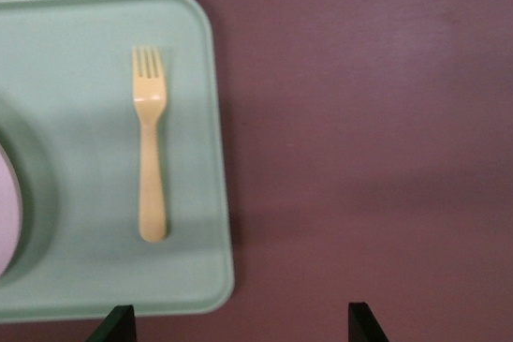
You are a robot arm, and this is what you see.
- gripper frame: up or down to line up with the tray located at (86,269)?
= down
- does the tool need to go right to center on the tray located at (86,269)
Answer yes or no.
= no
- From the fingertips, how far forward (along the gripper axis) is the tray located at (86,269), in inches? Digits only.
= 6.0
